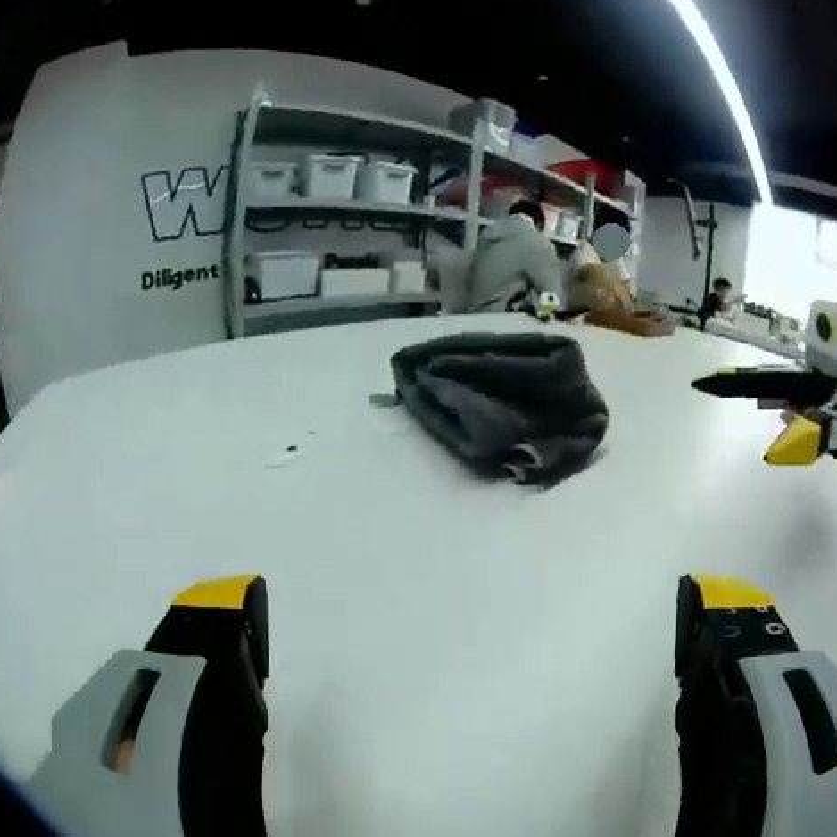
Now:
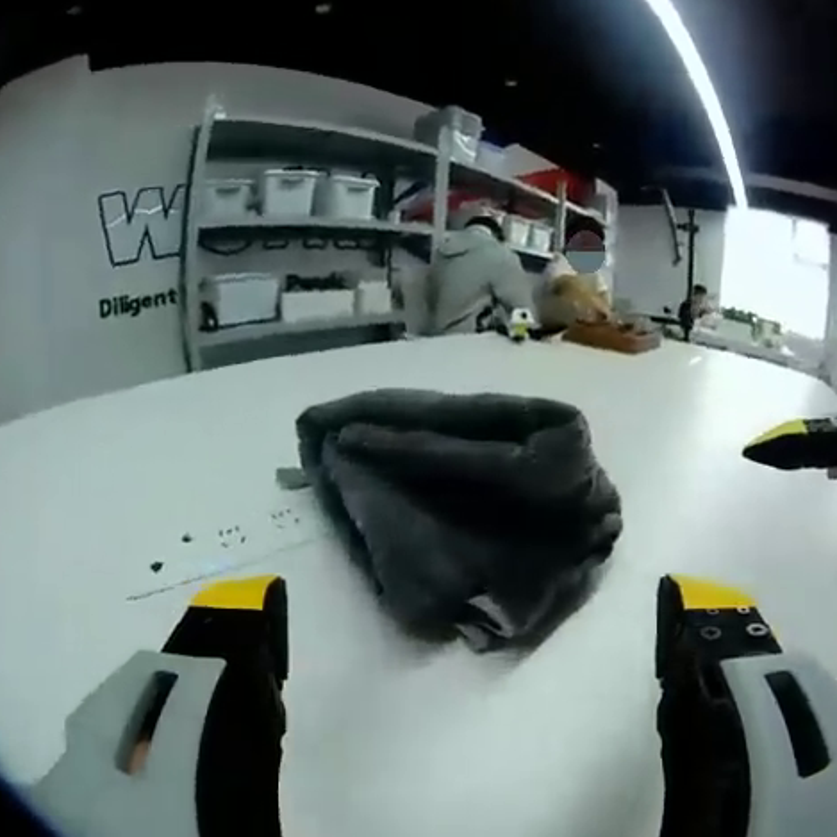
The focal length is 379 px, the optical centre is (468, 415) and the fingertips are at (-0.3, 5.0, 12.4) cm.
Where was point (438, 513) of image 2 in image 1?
[499, 397]
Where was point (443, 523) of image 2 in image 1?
[502, 403]
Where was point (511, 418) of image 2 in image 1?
[541, 342]
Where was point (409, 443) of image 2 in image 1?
[479, 361]
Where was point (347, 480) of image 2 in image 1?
[439, 387]
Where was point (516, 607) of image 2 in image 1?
[543, 448]
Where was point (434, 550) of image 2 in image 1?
[497, 418]
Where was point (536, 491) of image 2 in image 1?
[554, 387]
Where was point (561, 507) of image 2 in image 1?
[567, 400]
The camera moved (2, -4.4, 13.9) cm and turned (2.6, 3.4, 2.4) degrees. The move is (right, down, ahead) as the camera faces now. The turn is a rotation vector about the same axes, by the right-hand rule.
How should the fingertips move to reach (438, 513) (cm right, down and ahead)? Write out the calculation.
Same point in image 1: (499, 397)
Lens distortion: small
With the camera's turn undone = (499, 397) rotated by (-2.6, -3.4, -2.4) degrees = (476, 413)
Shift in y = 413 - 513 = -100 px
Pixels from centre = 413 - 415 = -2 px
Depth = (focal length × move down - pixels from centre × move ahead) / shift = (379 × (-4.4) - (-2) × 13.9) / (-100) = (-1667.6 - (-27.8)) / (-100) = -1639.8 / (-100) = 16.4 cm
Right of the camera = (x - centre x) × depth / focal length = (438 - 468) × 16.4 / 379 = -1.3 cm
Down from the camera = (y - centre y) × depth / focal length = (513 - 415) × 16.4 / 379 = 4.2 cm
Offset = (right, down, depth) - fingertips = (-1.3, 4.2, 16.4) - (-0.3, 5.0, 12.4) = (-1.0, -0.8, 4.0) cm
Would closing now pinch that exact spot? no
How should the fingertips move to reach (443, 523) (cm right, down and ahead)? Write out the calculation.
Same point in image 1: (502, 403)
Lens distortion: small
With the camera's turn undone = (502, 403) rotated by (-2.6, -3.4, -2.4) degrees = (479, 419)
Shift in y = 419 - 523 = -104 px
Pixels from centre = 419 - 415 = 4 px
Depth = (focal length × move down - pixels from centre × move ahead) / shift = (379 × (-4.4) - 4 × 13.9) / (-104) = (-1667.6 - 55.6) / (-104) = -1723.2 / (-104) = 16.6 cm
Right of the camera ≈ -1.1 cm
Down from the camera ≈ 4.9 cm
Offset = (right, down, depth) - fingertips = (-1.1, 4.9, 16.6) - (-0.3, 5.0, 12.4) = (-0.8, -0.1, 4.2) cm
Would closing now pinch that exact spot? no
